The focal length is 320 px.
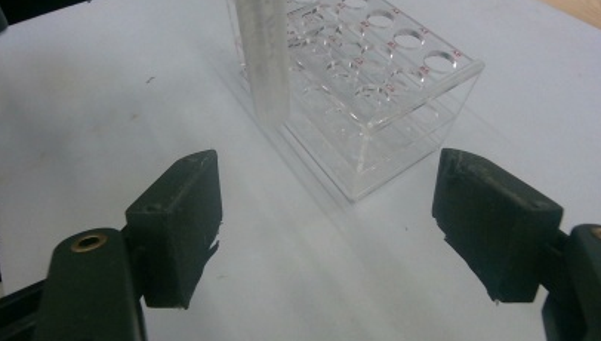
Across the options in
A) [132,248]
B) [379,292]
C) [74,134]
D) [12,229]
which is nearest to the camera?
[132,248]

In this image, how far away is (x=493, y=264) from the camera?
3.06 inches

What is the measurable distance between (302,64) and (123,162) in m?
0.14

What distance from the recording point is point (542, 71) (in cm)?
26.5

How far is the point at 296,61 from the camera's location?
0.587 ft

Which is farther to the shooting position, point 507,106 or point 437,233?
point 507,106

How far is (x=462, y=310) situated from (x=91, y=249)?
0.572 feet

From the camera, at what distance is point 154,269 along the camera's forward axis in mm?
72

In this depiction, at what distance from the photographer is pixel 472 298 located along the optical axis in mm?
171

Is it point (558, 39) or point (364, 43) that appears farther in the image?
point (558, 39)

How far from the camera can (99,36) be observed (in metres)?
0.30

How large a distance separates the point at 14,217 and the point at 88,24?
0.667 ft

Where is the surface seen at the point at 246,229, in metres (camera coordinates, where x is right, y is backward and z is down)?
(-0.033, -0.196, 0.036)

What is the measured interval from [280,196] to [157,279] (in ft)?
0.45

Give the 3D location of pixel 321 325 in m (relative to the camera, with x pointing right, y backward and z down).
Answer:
(0.011, -0.166, 0.081)

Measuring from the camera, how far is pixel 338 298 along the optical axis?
0.17 meters

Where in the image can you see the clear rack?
(376,91)

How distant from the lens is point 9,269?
0.18 metres
